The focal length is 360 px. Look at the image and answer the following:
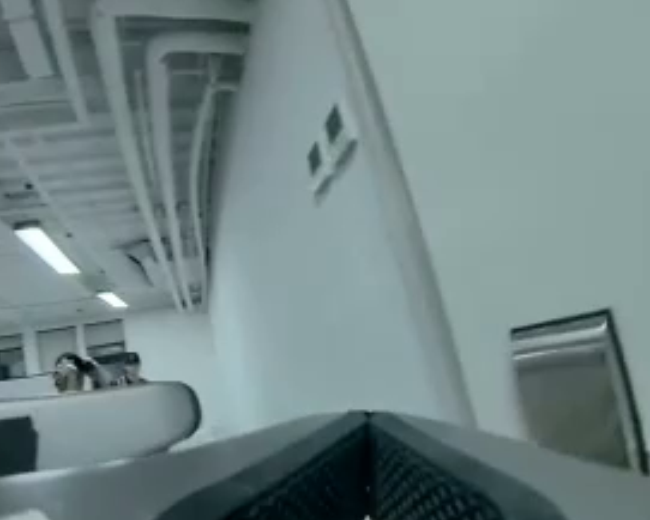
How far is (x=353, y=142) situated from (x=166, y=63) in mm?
998

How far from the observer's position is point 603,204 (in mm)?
152

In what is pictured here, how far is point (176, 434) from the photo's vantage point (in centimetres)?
12.0

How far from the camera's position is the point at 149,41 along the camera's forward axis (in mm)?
1011

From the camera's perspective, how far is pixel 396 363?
49.7 cm

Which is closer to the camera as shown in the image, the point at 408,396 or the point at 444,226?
the point at 444,226

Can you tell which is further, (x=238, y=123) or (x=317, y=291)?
(x=238, y=123)

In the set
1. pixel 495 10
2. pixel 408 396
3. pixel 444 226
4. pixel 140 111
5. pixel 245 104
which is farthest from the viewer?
pixel 140 111

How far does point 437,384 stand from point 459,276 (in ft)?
0.71

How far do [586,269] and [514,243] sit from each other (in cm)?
5.1

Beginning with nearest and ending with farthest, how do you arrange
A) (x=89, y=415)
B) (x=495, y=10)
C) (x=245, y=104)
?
1. (x=89, y=415)
2. (x=495, y=10)
3. (x=245, y=104)

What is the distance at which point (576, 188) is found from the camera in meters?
0.17

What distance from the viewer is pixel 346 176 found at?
0.55 m

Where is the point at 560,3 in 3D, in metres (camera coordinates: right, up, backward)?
(0.128, 0.144, -0.148)

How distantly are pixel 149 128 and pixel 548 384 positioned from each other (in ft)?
5.50

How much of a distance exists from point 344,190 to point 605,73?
17.59 inches

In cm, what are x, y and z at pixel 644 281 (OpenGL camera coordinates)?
(15.4, -1.3, -13.7)

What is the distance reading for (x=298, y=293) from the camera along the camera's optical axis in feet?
2.87

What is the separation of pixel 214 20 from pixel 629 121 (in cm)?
125.1

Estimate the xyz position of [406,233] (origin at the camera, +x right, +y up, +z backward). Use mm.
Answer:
(98, 32, -426)

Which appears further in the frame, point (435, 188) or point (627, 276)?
point (435, 188)

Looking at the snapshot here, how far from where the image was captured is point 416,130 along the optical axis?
0.919 ft

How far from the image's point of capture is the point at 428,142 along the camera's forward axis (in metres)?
0.27
